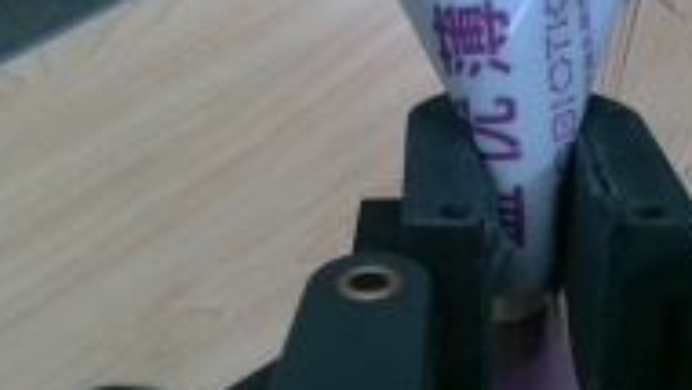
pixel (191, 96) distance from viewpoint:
40 cm.
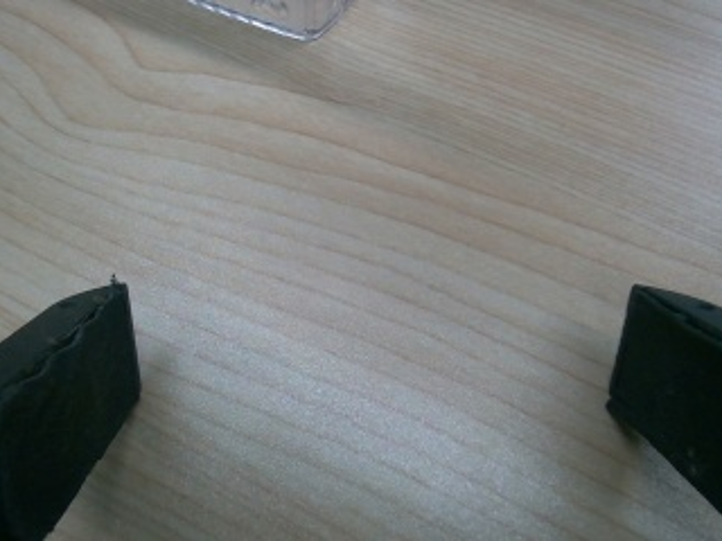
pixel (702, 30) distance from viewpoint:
15 cm.
